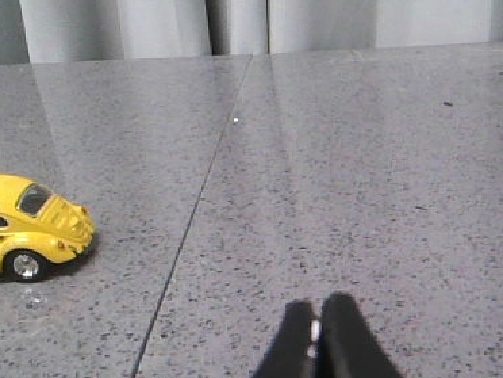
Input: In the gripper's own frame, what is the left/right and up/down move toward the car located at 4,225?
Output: left by 14.4 centimeters; down by 6.0 centimeters
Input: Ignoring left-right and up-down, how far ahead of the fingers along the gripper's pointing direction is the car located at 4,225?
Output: 17.5 centimeters
